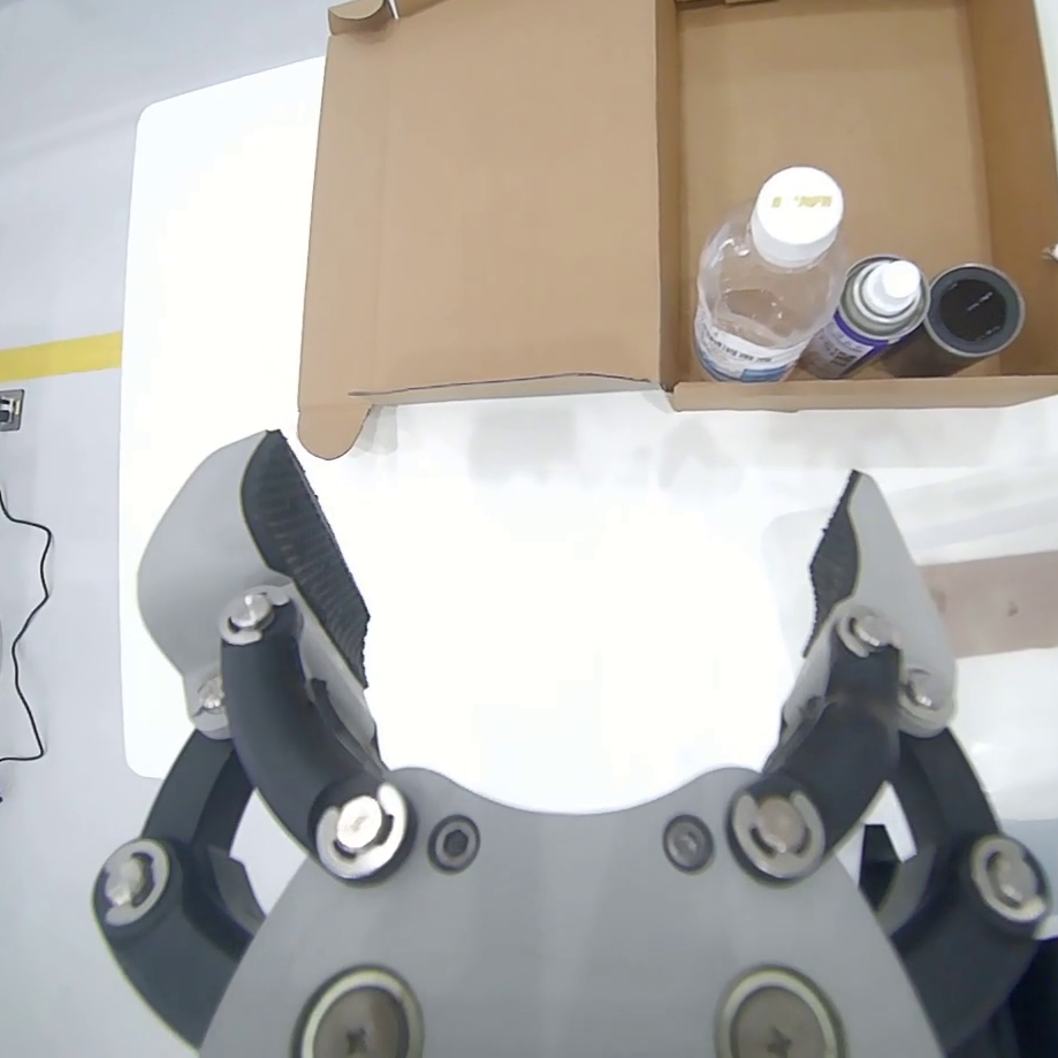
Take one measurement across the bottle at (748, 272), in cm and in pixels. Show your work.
Actual span ≈ 6.0 cm
Endpoints: (699, 268), (841, 280)
Span in pixels = √((841 − 699)² + (280 − 268)²) = 143 px
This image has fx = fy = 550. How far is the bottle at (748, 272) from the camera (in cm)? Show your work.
Distance = focal length × actual span ÷ span in pixels = 550 × 6.0 ÷ 143 = 23.1 cm
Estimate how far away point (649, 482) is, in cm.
37.7
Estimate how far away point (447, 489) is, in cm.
40.3
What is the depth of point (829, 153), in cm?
36.7
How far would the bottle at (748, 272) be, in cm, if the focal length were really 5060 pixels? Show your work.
Distance = focal length × actual span ÷ span in pixels = 5060 × 6.0 ÷ 143 = 212.3 cm
